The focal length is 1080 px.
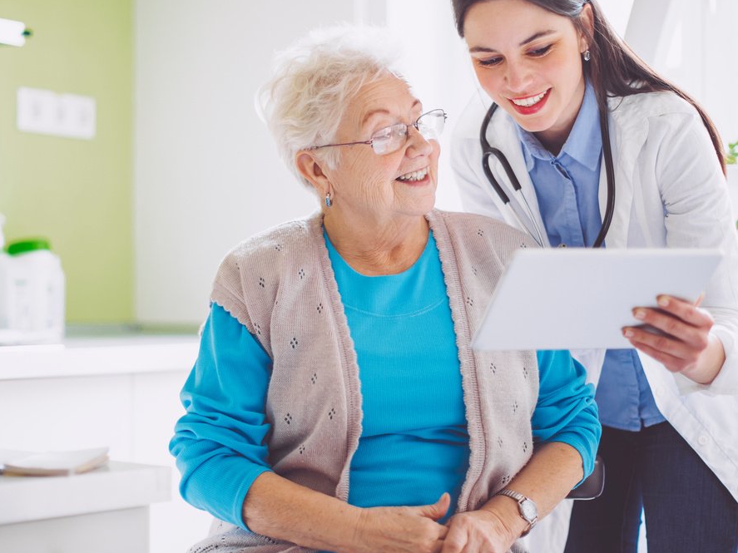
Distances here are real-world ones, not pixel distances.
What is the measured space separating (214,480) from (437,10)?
1.87 m

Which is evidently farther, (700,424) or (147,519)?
(700,424)

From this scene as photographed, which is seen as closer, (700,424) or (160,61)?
(700,424)

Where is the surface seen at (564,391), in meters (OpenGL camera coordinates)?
(0.28, -0.16, -1.56)

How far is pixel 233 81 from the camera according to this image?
2892mm

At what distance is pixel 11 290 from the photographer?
101 inches

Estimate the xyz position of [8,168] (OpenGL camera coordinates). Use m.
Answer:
(-0.93, 0.28, -2.74)

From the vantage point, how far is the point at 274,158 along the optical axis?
9.23 feet

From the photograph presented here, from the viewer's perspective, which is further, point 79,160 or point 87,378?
point 79,160

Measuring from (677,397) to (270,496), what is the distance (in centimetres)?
60

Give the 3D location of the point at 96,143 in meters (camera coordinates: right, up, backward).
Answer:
(-0.76, 0.37, -2.98)

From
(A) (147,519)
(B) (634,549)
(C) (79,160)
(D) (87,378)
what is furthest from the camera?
(C) (79,160)

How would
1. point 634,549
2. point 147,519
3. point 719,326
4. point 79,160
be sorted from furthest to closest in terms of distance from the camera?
point 79,160
point 634,549
point 719,326
point 147,519

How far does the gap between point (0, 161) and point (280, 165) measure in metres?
0.71

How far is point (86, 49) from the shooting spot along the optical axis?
2941 mm

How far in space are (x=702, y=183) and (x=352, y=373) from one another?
560mm

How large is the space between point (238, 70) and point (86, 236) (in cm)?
63

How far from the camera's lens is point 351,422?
4.70 feet

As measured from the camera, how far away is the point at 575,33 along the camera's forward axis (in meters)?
1.56

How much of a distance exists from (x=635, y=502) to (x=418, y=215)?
578 mm

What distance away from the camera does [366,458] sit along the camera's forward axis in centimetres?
145

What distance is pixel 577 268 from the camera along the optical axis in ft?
3.63

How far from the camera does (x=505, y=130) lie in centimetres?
168
